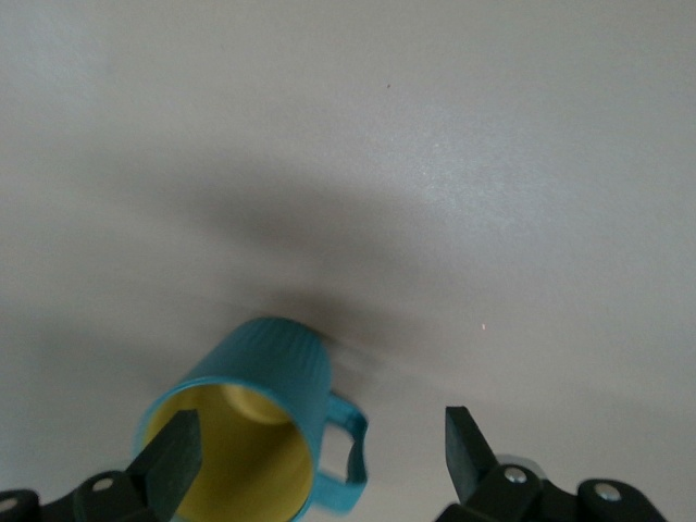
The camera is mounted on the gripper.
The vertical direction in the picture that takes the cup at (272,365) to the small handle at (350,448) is down.
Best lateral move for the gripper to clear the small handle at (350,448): left.
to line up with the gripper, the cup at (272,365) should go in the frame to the right.
